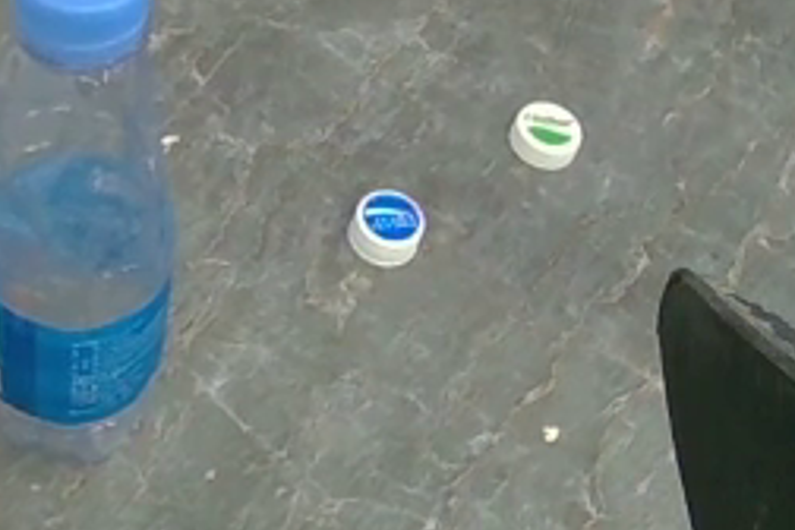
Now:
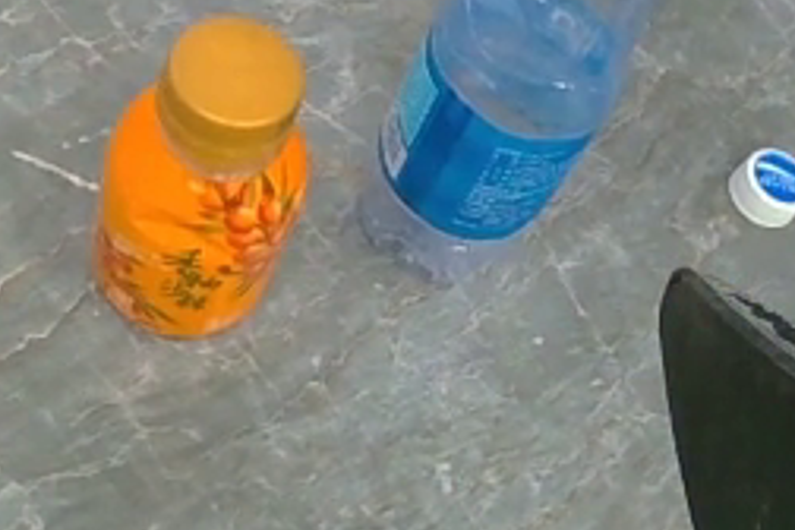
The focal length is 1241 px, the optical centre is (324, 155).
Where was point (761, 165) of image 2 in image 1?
[370, 211]
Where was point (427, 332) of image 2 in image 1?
[98, 514]
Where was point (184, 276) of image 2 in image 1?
out of view
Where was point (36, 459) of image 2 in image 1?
out of view
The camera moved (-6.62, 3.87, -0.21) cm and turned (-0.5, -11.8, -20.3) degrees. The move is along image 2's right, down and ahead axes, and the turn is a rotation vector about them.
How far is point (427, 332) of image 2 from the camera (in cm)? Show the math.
Same point in image 1: (98, 514)
Lens distortion: small
Corrected for the turn = (98, 514) rotated by (0.5, 11.8, 20.3) degrees = (246, 440)
Shift in x = 246 - 427 = -181 px
Pixels from centre = 246 - 324 = -78 px
Depth = (focal length * move right - pixels from centre * move ahead) / shift = (1241 * (-6.62) - (-78) * (-0.21)) / (-181) = (-8215.42 - 16.38) / (-181) = -8231.8 / (-181) = 45.5 cm
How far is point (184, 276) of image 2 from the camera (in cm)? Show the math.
Same point in image 1: out of view, so can't triangulate
Depth by eye ~ 38.6 cm
